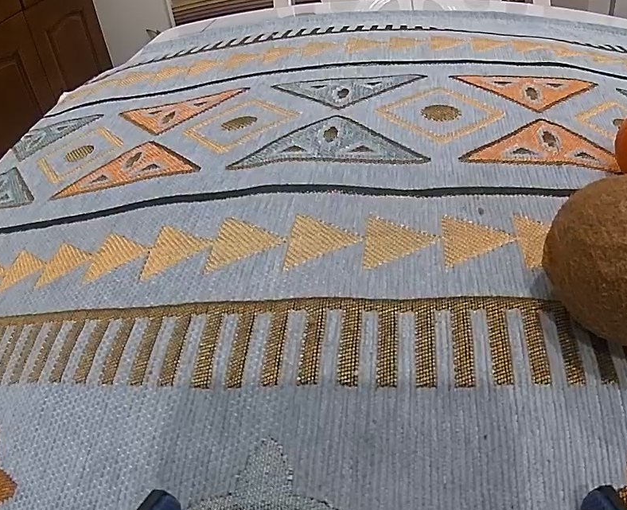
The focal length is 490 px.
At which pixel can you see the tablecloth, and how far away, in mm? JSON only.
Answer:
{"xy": [379, 344], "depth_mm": 137}

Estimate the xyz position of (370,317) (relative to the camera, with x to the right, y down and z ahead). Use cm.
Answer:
(1.7, 1.9, 14.5)

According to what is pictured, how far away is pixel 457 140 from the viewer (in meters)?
0.215

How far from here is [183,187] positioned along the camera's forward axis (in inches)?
8.39

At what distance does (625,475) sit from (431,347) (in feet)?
0.212

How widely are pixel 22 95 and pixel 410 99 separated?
1359mm

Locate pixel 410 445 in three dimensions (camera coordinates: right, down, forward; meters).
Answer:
(0.024, 0.047, 0.113)

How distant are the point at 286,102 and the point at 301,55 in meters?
0.070

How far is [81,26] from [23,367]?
5.502ft

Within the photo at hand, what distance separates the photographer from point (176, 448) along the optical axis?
0.400 feet

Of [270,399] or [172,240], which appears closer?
[270,399]

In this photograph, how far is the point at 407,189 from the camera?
0.626ft

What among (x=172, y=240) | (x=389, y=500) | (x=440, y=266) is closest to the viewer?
(x=389, y=500)

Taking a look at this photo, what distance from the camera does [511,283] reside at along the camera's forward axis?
14.7 cm

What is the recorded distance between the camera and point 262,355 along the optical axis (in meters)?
0.140

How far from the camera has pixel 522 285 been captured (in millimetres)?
147

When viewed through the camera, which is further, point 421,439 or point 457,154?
point 457,154

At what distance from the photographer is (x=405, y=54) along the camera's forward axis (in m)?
0.292
